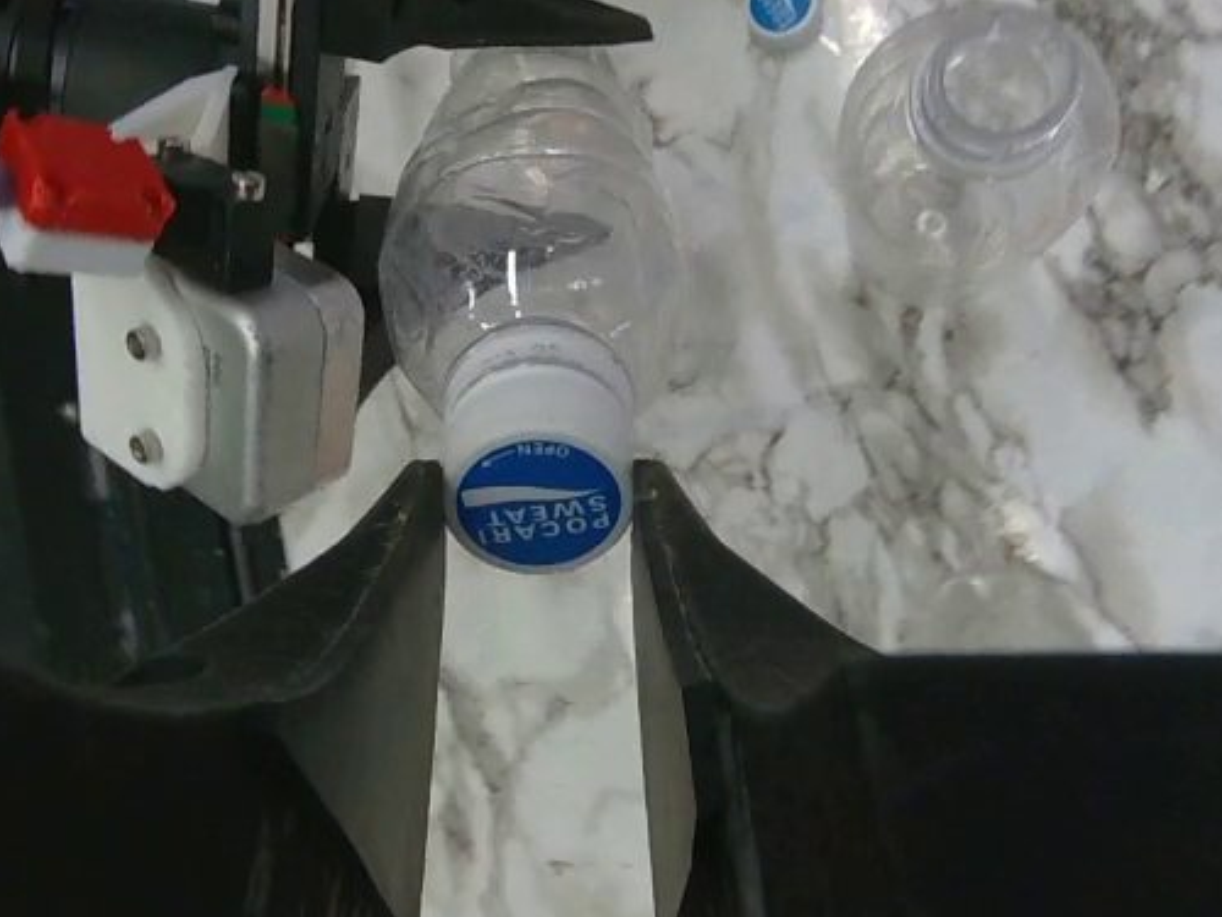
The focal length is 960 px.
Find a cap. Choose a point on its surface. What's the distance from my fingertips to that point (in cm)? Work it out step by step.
Where the fingertips would meet: at (541, 482), depth ~ 14.9 cm
Cap: at (538, 409), depth ~ 13.0 cm
Ahead = object depth - fingertip depth = 13.0 - 14.9 = -1.9 cm
Right of the fingertips ~ 0.0 cm
Down from the fingertips ~ -1.2 cm
Straight-line distance = sqrt(ahead**2 + right**2 + down**2) = sqrt((-1.9)**2 + 0.0**2 + (-1.2)**2) = 2.2 cm
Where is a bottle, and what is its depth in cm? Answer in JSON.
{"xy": [529, 257], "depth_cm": 15.9}
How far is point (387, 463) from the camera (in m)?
0.447
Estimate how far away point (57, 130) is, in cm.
12.5
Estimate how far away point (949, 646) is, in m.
0.369
